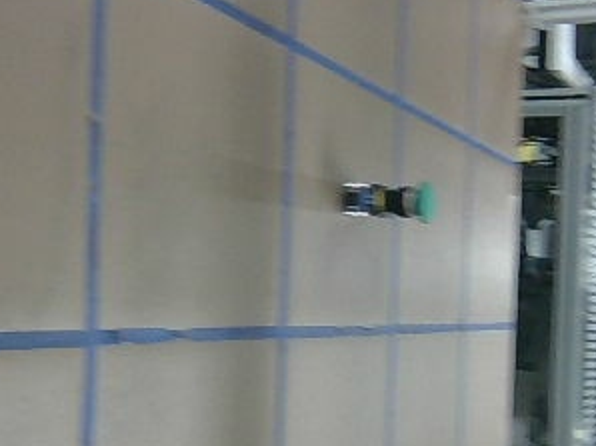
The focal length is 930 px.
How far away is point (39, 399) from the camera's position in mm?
438

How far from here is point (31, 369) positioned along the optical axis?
0.435 m

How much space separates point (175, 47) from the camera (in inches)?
20.03

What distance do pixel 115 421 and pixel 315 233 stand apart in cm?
20.3

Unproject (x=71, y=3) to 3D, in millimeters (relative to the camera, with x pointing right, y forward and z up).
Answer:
(-109, 453, 105)

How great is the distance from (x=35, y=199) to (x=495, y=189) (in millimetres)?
529

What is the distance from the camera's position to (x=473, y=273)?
2.724ft

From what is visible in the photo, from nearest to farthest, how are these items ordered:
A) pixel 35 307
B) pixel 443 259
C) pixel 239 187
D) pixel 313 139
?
pixel 35 307 → pixel 239 187 → pixel 313 139 → pixel 443 259

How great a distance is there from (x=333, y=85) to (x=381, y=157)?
80 mm

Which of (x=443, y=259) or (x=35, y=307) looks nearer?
(x=35, y=307)

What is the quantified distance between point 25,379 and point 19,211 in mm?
79

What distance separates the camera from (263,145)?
57.2 centimetres

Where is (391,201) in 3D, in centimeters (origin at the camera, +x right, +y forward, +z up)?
(6.7, 67.5, 1.6)

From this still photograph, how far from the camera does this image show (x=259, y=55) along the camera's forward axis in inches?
22.43

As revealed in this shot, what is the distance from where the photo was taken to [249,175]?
561mm

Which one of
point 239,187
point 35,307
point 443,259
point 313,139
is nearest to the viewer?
point 35,307

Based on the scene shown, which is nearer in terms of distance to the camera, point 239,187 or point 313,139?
point 239,187

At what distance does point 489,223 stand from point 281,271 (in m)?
0.328

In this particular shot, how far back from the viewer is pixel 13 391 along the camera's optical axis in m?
0.427

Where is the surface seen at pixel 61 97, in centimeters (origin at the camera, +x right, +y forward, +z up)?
(-11.3, 44.8, 6.0)

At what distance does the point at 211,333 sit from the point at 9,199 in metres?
0.156

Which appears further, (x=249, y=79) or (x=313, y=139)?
(x=313, y=139)

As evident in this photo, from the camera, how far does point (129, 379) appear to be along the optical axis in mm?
484
